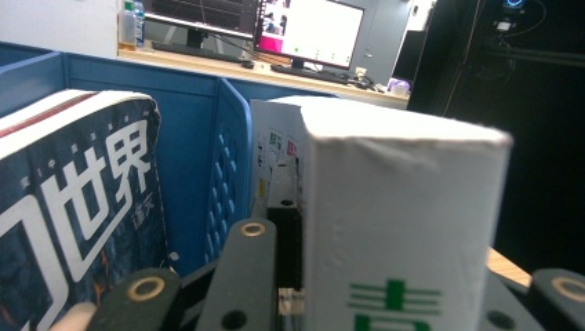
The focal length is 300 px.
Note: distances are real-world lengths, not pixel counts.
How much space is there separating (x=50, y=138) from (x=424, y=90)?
1548 millimetres

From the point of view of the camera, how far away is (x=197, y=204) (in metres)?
0.21

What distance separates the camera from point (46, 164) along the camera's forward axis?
0.300 feet

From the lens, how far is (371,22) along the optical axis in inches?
170.22

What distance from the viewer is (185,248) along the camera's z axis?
22.9 cm

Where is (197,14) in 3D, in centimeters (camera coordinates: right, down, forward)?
(-48.6, -77.4, 152.7)

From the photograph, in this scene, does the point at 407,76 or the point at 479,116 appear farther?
the point at 407,76

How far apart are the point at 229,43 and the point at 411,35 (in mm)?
1319

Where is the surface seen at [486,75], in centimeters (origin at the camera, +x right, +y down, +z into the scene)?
(90.2, -41.8, 137.8)

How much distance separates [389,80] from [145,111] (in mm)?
2149

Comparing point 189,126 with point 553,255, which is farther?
point 553,255

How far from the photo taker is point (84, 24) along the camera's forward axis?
3.468 ft

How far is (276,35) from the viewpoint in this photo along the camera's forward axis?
1.67 metres

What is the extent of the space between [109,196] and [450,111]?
1.55 m

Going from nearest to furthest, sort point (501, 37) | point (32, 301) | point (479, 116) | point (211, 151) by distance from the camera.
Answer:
1. point (32, 301)
2. point (211, 151)
3. point (501, 37)
4. point (479, 116)

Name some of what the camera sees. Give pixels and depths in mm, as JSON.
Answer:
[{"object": "dark blue magazine", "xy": [71, 207], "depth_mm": 103}]

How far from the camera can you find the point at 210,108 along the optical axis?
19.2cm

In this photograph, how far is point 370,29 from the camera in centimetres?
436.4
